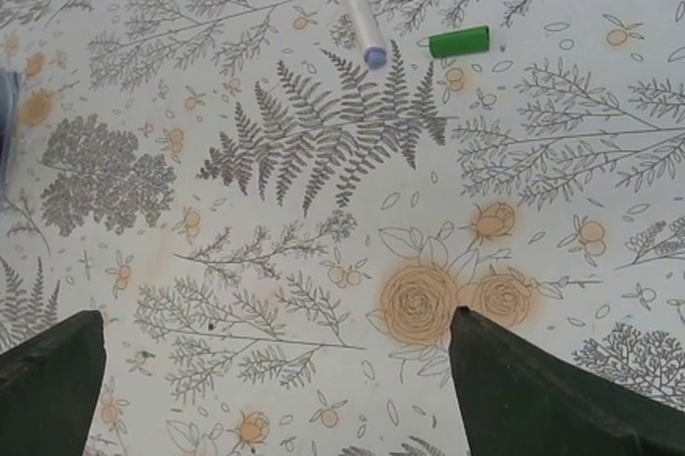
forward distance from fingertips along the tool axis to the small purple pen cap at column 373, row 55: 22.7 cm
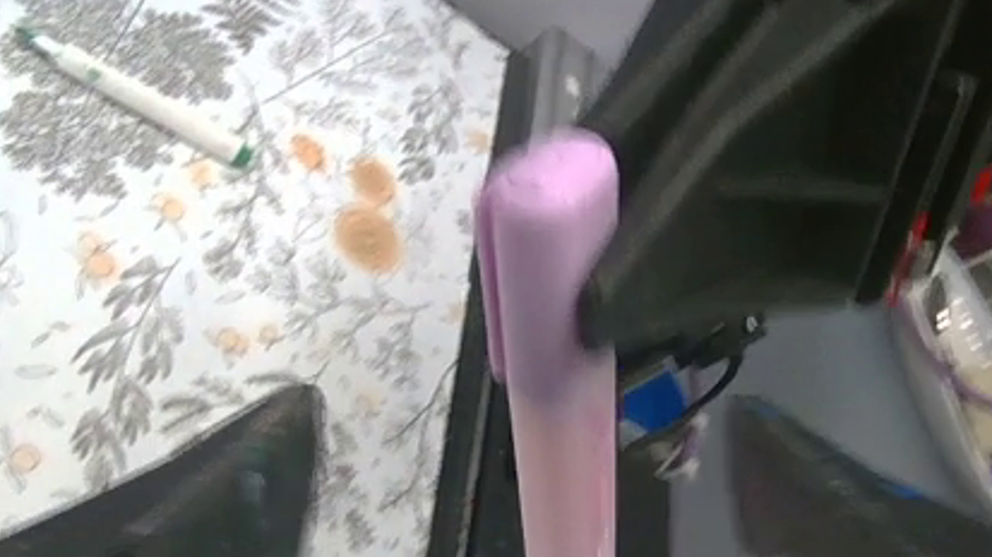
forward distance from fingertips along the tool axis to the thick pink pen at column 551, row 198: 1.8 cm
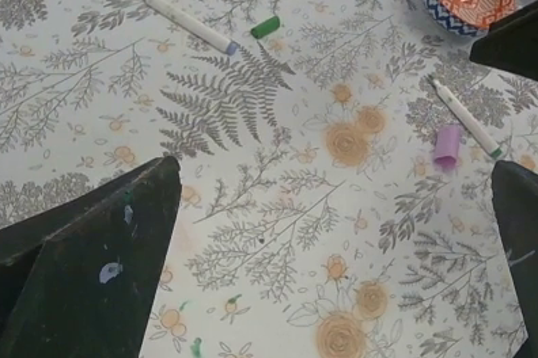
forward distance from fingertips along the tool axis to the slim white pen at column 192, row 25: 29.0 cm
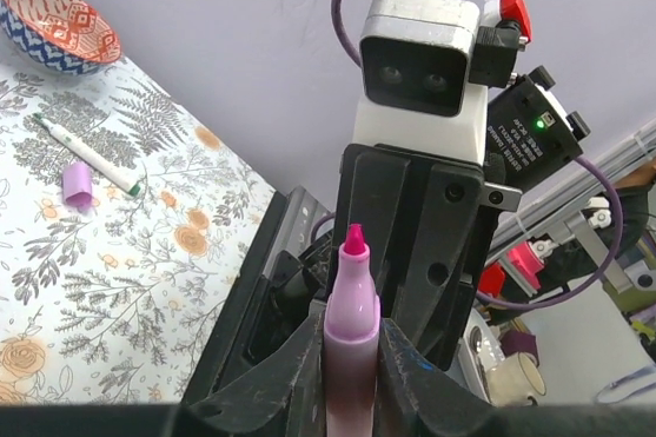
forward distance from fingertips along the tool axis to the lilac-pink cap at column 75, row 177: 24.3 cm
